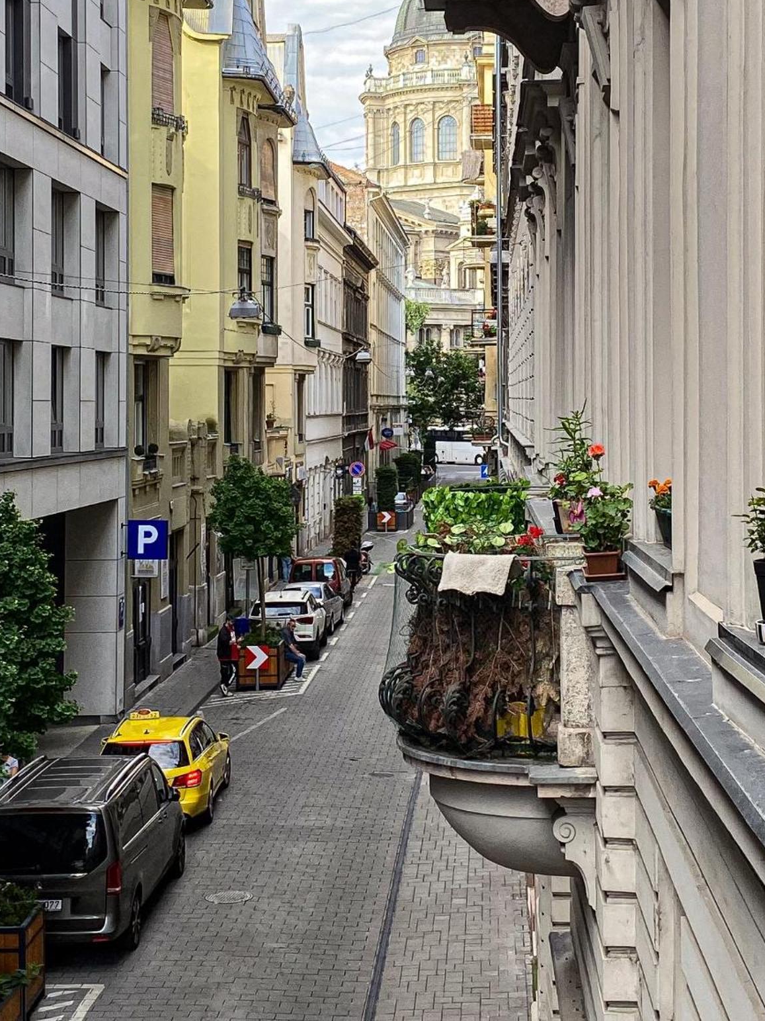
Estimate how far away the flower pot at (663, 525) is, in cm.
642.6
